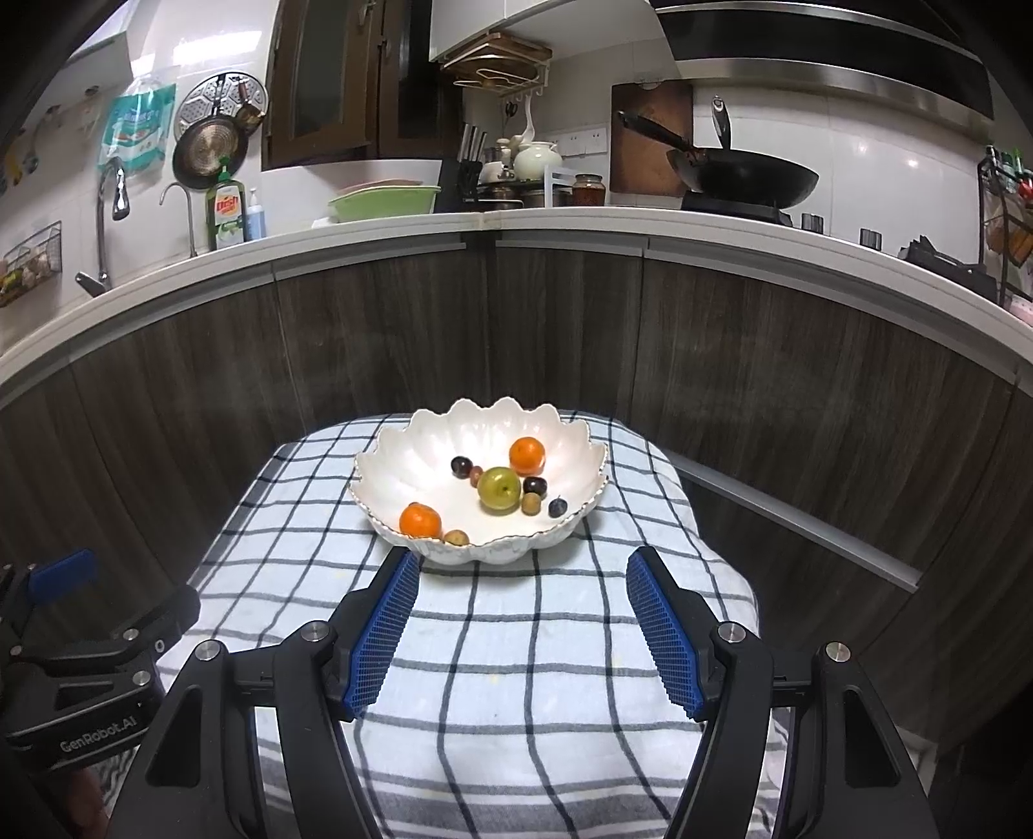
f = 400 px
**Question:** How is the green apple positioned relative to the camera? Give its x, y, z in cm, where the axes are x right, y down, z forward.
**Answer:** -2.4, 4.7, 42.2

